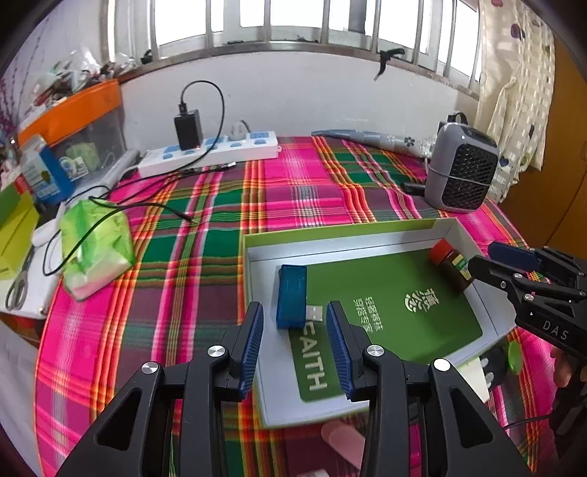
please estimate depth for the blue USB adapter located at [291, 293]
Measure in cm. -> 17.1 cm
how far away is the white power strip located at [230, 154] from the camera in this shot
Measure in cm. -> 33.8 cm
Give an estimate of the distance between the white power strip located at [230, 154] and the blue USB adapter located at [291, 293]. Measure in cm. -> 27.2 cm
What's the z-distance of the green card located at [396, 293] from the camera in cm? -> 18.8 cm
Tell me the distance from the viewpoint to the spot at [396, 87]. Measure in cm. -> 46.3 cm
